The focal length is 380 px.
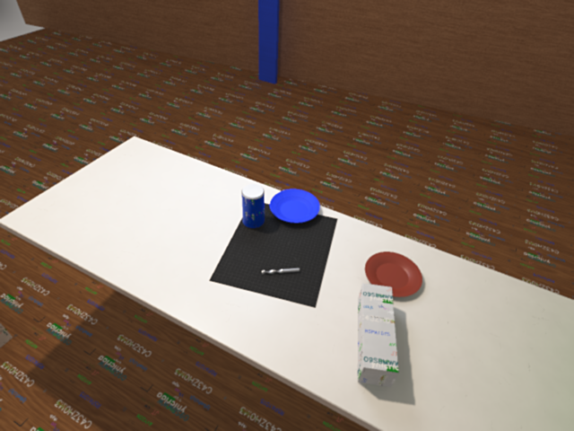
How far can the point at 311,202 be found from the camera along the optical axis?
1213 millimetres

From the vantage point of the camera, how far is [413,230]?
233.4cm

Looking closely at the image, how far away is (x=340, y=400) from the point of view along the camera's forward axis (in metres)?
0.785

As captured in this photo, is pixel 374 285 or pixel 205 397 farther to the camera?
pixel 205 397

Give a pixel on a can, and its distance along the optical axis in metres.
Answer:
(253, 206), 1.070 metres

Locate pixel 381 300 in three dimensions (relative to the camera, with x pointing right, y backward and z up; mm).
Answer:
(221, -887, -198)

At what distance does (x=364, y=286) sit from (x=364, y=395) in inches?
9.37

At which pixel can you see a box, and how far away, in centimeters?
[377, 336], 81.9 centimeters

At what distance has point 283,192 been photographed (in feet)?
4.039

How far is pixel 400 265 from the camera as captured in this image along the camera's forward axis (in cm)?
105.1

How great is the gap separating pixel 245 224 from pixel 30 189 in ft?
6.636

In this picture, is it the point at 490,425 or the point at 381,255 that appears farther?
the point at 381,255

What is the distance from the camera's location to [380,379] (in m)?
0.791

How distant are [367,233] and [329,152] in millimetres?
1862

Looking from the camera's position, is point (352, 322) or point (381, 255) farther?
point (381, 255)

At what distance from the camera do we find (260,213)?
3.612ft

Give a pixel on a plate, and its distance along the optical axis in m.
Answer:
(394, 273), 1.031 m

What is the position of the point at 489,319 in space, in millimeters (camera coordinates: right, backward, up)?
(502, -944, -257)

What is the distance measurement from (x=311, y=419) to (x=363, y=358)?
0.902m

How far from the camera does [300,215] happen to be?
117.9 centimetres
